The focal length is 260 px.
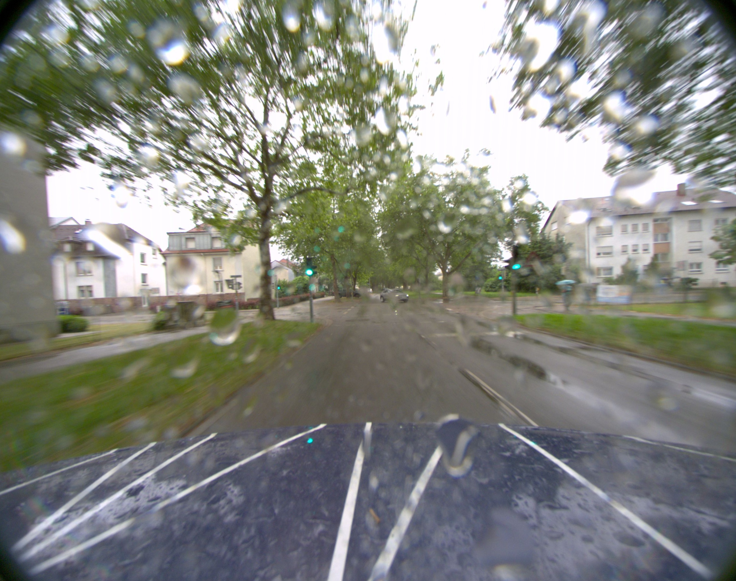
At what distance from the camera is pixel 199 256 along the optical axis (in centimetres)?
3293

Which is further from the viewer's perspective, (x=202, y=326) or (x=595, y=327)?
(x=202, y=326)

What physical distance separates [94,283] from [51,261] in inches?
1124

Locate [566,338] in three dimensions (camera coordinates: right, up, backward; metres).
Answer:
(5.73, -1.30, -7.50)

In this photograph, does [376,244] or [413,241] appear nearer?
[413,241]

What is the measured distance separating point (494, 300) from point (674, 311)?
14834 millimetres

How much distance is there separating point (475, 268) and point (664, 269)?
32.7 metres

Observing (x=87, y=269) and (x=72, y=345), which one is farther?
(x=87, y=269)

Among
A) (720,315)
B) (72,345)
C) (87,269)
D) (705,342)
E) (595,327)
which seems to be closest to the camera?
(705,342)

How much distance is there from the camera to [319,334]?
10.4 m

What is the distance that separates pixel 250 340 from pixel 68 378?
4.01m

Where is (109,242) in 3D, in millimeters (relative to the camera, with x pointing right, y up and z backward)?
(-34542, 6799, -34334)

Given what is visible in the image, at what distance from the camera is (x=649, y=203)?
1417 inches

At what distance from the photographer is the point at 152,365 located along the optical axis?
603 centimetres

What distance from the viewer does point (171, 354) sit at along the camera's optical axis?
23.6ft

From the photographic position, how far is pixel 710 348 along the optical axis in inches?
215

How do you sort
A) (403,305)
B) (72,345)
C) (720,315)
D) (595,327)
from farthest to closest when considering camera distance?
(403,305) > (720,315) > (72,345) > (595,327)

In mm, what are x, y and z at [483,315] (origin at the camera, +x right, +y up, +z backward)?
(6694, -1269, -15174)

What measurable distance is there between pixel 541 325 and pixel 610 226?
38.4 meters

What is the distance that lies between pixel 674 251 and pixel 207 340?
172ft

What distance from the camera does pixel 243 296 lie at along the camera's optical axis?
109ft

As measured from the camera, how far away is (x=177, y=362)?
6148 mm

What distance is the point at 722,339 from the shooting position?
5983 mm
